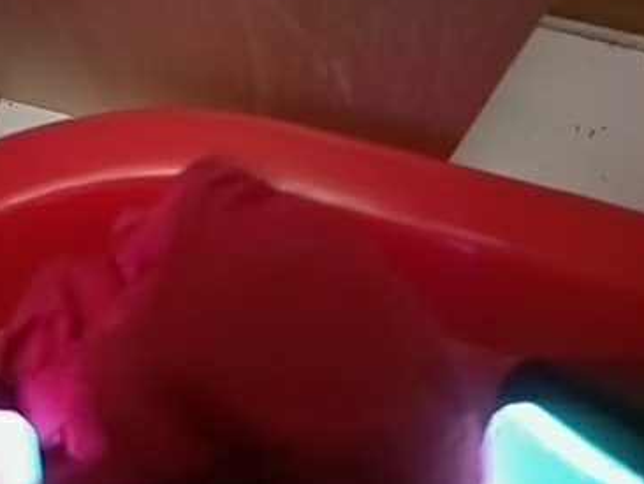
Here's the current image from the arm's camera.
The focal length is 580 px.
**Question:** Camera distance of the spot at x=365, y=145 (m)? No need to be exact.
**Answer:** 0.07 m

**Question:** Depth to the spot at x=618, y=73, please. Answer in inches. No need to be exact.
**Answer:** 4 in

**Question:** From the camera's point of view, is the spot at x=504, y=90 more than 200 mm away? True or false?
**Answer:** false

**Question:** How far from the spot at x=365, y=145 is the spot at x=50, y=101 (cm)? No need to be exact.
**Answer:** 5 cm

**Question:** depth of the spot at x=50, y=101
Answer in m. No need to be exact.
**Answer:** 0.09 m

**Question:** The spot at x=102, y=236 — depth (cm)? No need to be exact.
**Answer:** 8 cm

